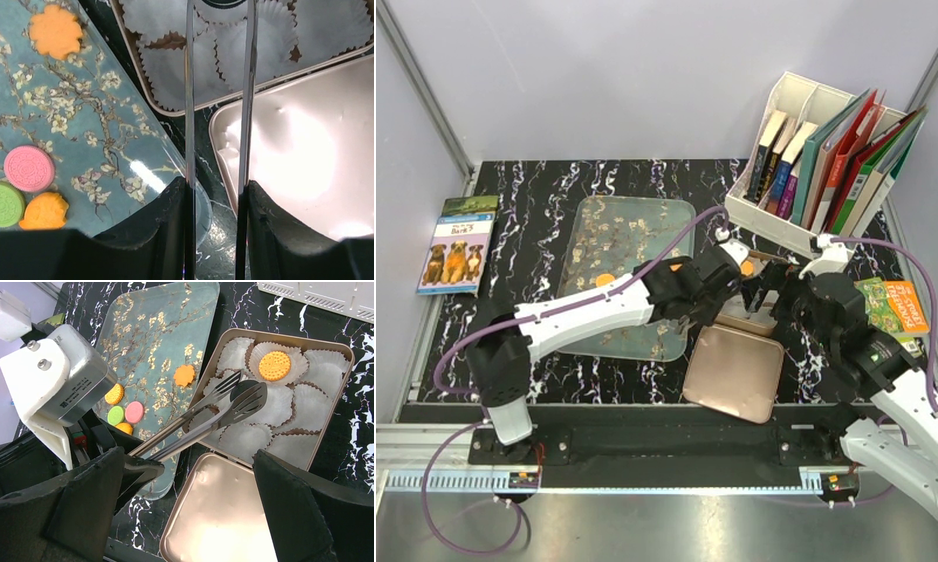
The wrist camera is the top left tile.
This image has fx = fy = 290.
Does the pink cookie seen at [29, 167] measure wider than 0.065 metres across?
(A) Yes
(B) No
B
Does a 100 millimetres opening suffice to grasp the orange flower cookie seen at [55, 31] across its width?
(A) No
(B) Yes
B
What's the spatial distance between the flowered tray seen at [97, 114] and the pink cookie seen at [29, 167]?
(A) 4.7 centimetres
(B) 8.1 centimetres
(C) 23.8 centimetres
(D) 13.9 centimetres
B
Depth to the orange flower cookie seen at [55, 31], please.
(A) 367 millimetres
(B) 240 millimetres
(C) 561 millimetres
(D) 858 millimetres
B
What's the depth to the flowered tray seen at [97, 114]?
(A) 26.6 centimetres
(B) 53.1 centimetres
A
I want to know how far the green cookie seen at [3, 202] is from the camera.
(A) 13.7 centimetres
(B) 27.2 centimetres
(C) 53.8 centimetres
B
